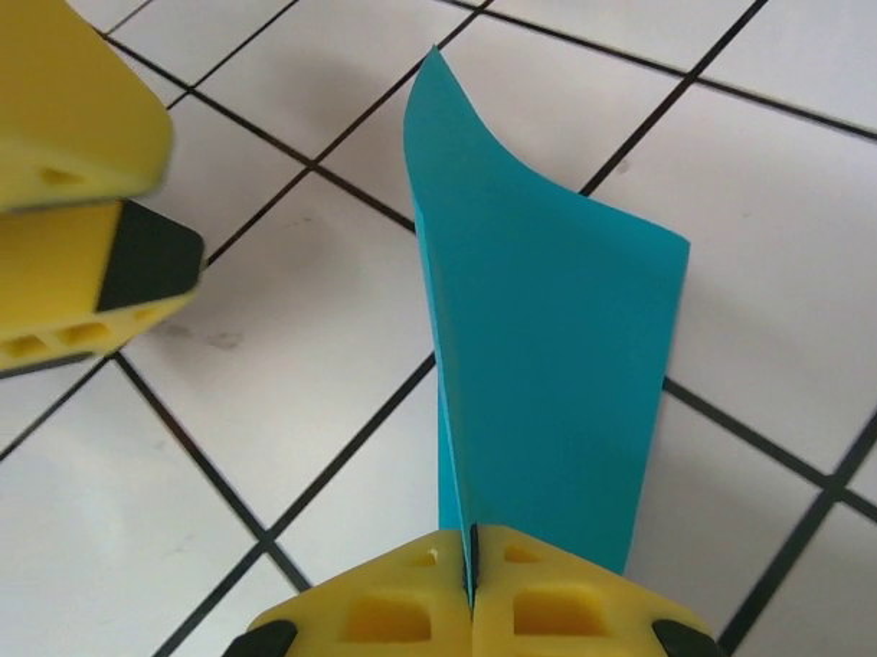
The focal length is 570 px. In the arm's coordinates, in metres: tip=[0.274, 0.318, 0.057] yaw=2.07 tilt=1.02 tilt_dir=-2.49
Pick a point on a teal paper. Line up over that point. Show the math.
Teal paper: pixel (555, 288)
Where the gripper would land: (520, 599)
Offset right in the image ≈ 0.016 m
Offset up in the image ≈ 0.082 m
Image right, in the arm's axes = (cos(yaw), sin(yaw)) = (cos(2.07), sin(2.07)) = (-0.479, 0.878)
Image up, in the arm's axes = (-sin(yaw), cos(yaw)) = (-0.878, -0.479)
Move = offset right × image right + offset up × image up = 0.016 × (-0.479, 0.878) + 0.082 × (-0.878, -0.479) = (-0.080, -0.025) m
New position = tip + move = (0.274, 0.318) + (-0.080, -0.025) = (0.194, 0.293) m
Length of the move = √((-0.080)² + (-0.025)²) = 0.084 m
Already lined up (within 0.02 m)? 0.084 ≥ 0.02, so no
